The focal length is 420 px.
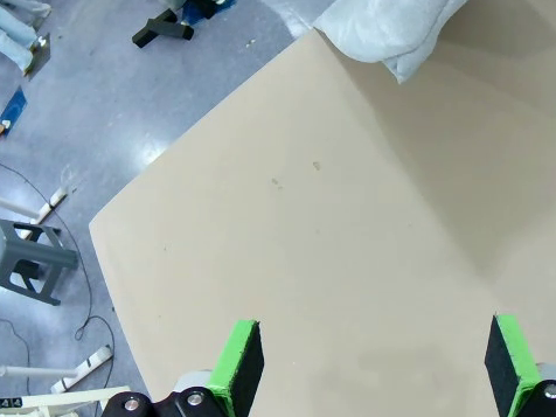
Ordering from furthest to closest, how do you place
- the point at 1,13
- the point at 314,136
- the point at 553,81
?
the point at 1,13
the point at 314,136
the point at 553,81

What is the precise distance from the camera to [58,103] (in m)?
2.417

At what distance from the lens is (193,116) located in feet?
6.021

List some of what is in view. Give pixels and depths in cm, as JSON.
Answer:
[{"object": "grey stool", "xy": [25, 256], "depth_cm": 171.5}]

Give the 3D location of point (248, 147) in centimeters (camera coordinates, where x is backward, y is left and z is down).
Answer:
(-56.6, 4.1, -8.2)

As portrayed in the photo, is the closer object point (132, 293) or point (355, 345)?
point (355, 345)

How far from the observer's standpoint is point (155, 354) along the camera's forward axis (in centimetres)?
55.2

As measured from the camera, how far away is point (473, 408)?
0.366 metres

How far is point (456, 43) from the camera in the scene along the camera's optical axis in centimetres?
46.9

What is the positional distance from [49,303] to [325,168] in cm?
193.3

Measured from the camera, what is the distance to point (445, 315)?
1.325 ft

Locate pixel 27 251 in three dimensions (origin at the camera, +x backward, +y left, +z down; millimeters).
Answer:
(-1719, 1162, 209)

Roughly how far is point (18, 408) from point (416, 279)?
1494 mm

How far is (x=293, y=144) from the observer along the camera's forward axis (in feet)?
1.757

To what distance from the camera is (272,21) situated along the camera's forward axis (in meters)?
1.787

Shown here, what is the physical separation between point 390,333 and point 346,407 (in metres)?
0.096

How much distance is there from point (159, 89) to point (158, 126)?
22.1 centimetres
